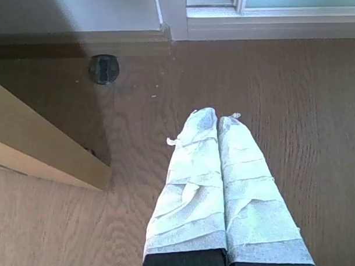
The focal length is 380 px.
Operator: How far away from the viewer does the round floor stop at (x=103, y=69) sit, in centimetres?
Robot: Estimated at 76.1 cm.
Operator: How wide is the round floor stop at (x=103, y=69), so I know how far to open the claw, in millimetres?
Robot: My estimate is 64 mm.
